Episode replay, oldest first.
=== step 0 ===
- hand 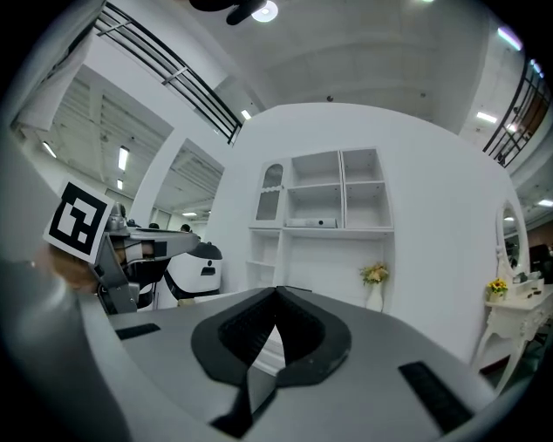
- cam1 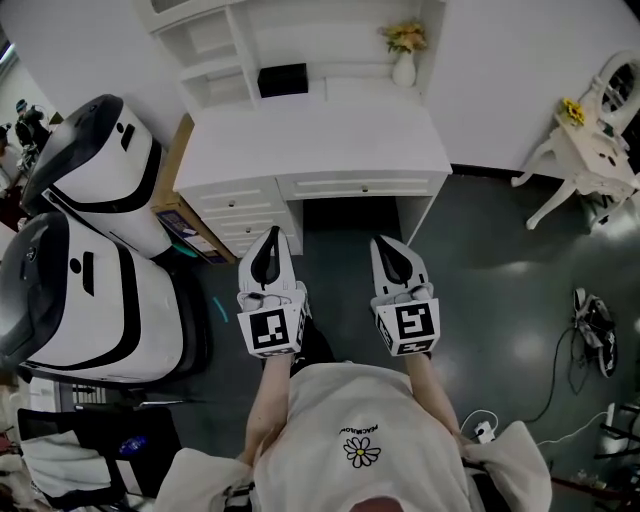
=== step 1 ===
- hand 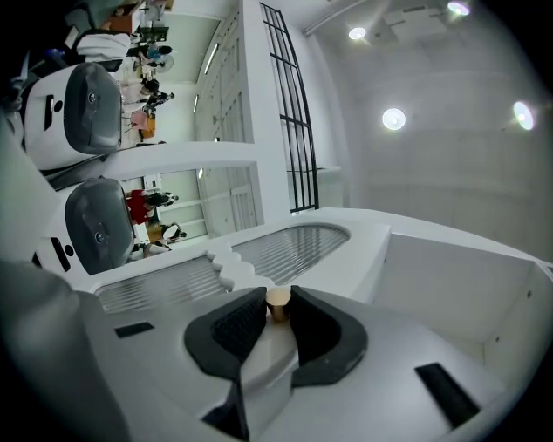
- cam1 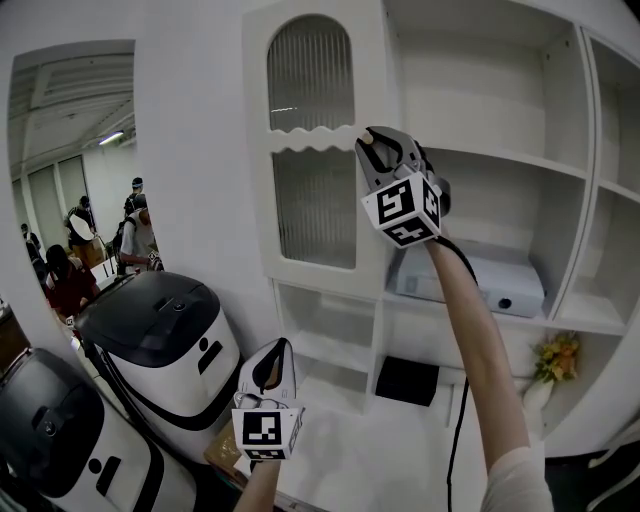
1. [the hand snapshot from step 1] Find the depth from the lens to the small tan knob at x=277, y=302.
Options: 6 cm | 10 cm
10 cm
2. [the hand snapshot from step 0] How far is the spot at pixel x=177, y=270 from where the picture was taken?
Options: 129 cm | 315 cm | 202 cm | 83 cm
83 cm
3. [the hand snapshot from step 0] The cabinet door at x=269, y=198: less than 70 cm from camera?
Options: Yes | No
No
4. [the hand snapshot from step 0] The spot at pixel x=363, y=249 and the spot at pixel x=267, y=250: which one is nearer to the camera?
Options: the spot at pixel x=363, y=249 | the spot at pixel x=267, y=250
the spot at pixel x=363, y=249
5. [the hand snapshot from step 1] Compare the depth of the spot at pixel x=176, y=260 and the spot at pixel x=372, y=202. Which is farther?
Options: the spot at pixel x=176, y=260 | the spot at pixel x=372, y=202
the spot at pixel x=372, y=202
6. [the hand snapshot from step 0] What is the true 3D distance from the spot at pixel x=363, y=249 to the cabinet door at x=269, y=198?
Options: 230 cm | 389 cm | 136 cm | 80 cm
80 cm
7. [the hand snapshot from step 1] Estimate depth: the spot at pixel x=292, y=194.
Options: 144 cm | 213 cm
213 cm
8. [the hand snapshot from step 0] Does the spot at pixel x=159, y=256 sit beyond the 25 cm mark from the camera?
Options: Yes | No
No
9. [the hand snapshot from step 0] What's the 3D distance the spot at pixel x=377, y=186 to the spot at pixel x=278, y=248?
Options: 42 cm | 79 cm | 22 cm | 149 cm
79 cm
